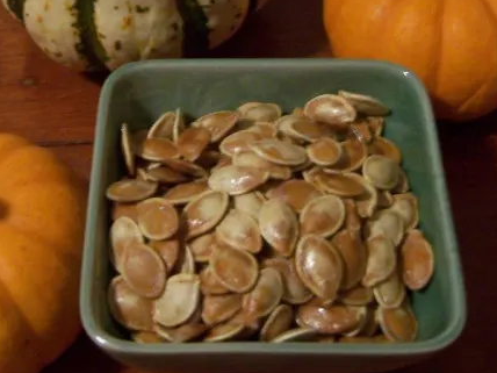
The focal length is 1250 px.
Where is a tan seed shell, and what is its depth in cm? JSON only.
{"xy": [318, 266], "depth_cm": 35.3}
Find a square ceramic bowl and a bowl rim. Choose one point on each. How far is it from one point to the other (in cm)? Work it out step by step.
Square ceramic bowl: at (289, 93), depth ≈ 40.1 cm
Bowl rim: at (257, 346), depth ≈ 32.8 cm
Offset across the image ≈ 6.7 cm
Depth offset = 40.1 − 32.8 = 7.3 cm
Straight-line distance = √(offset across the image² + depth offset²) = √(6.7² + 7.3²) = 9.9 cm
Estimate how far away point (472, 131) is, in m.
0.427
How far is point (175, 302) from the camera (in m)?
0.351
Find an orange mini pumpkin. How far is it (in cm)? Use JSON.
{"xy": [448, 6], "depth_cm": 40.3}
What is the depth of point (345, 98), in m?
0.392
